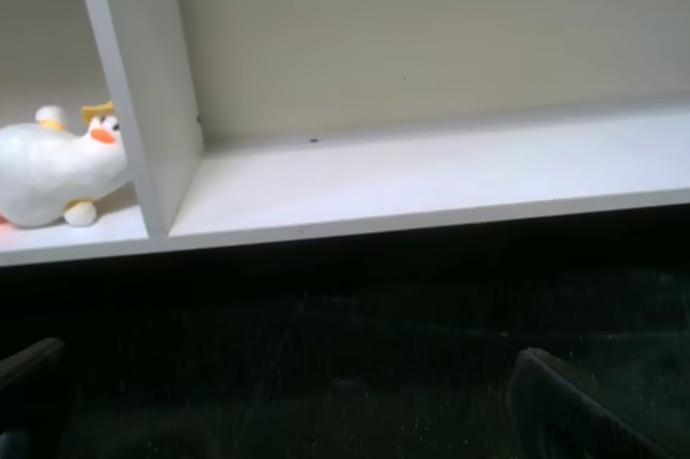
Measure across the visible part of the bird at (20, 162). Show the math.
Physical span ≈ 7.3 cm
Endpoints: (17, 125), (27, 226)
Span in pixels = √((27 − 17)² + (226 − 125)²) = 101 px
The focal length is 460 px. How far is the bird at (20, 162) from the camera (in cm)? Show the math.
Depth = focal length × physical span / span in pixels = 460 × 7.3 / 101 = 33.2 cm
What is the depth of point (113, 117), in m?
0.333
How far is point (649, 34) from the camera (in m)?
0.439
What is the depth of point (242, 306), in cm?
37.3
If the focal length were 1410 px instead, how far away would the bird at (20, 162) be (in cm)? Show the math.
Depth = focal length × physical span / span in pixels = 1410 × 7.3 / 101 = 101.9 cm
